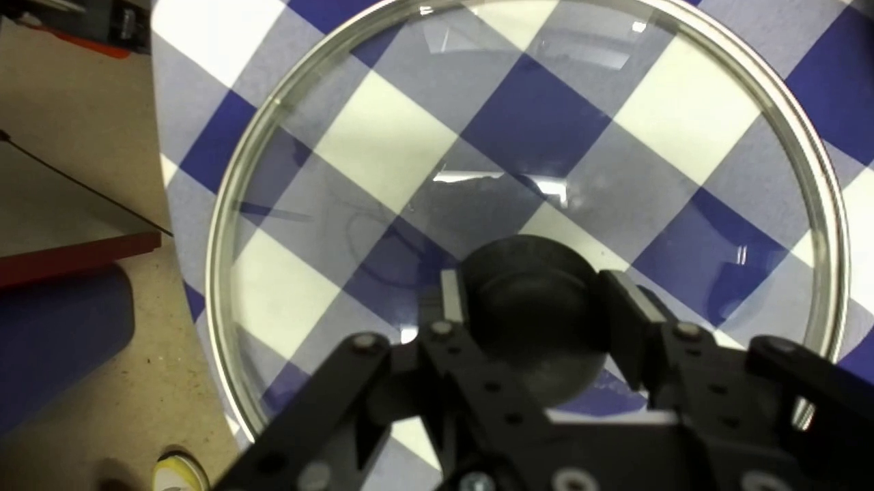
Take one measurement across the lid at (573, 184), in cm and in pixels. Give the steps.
Physical span ≈ 23.8 cm
Opposite edges: (212, 234), (823, 151)
Apparent span = √((823 − 212)² + (234 − 151)²) = 617 px
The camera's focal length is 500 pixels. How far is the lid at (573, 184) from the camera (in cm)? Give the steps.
Depth = focal length × physical span / apparent span = 500 × 23.8 / 617 = 19.3 cm
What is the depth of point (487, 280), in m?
0.161
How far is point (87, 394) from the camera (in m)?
1.088
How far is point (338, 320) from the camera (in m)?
0.221
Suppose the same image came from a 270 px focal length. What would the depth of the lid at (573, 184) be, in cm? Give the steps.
Depth = focal length × physical span / apparent span = 270 × 23.8 / 617 = 10.4 cm
